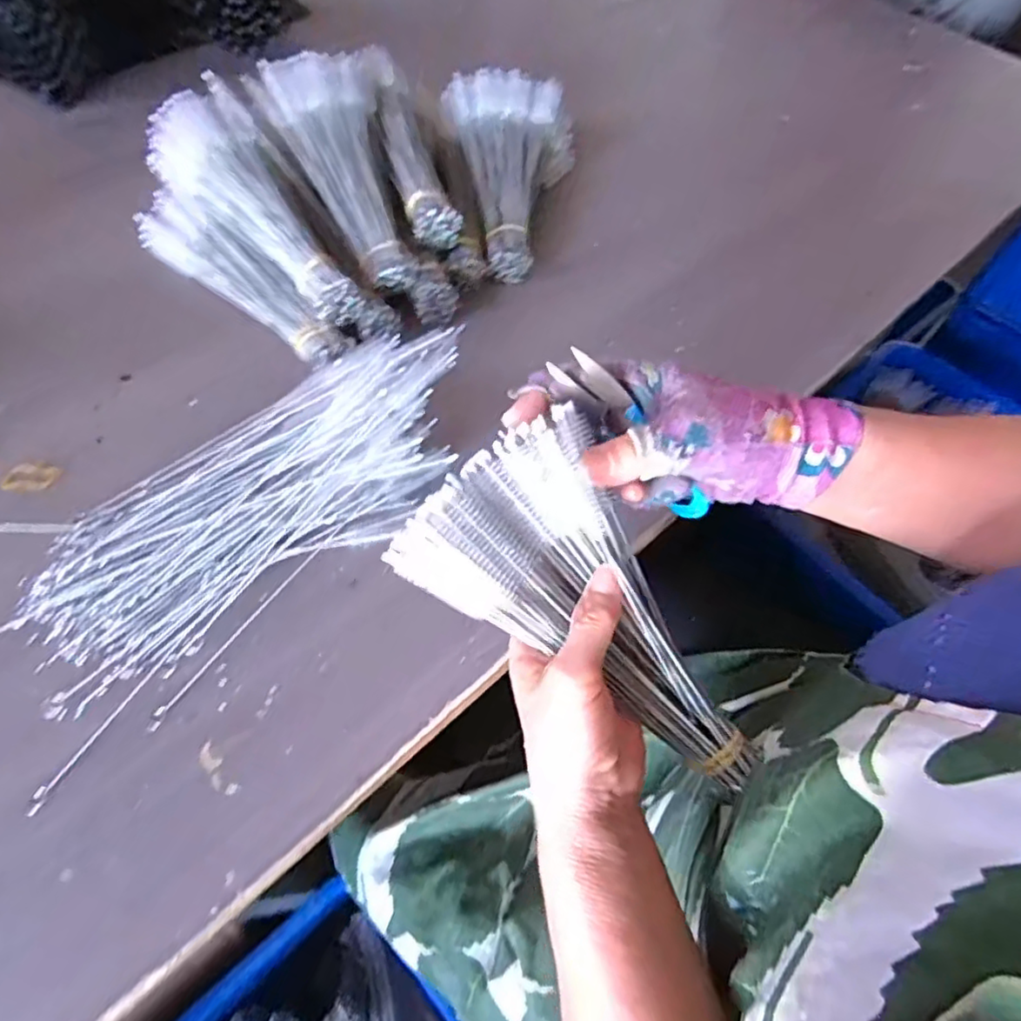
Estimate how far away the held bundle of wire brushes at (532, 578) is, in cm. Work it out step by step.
Opposite edges: (391, 539), (749, 774)
Physical span ~ 21.9 cm
Span in pixels = sqrt((749 - 391)**2 + (774 - 539)**2) = 428 px
Focal length ~ 620 px
Distance = focal length * physical span / span in pixels = 620 * 21.9 / 428 = 31.7 cm
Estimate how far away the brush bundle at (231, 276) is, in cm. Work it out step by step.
Opposite edges: (147, 211), (347, 351)
Physical span ~ 20.0 cm
Span in pixels = sqrt((347 - 147)**2 + (351 - 211)**2) = 244 px
Distance = focal length * physical span / span in pixels = 620 * 20.0 / 244 = 50.8 cm
